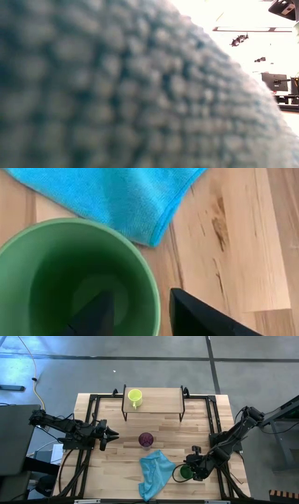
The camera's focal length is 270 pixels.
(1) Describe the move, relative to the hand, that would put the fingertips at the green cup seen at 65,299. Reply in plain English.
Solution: Estimate: 6 cm to the left, 6 cm down and 10 cm forward.
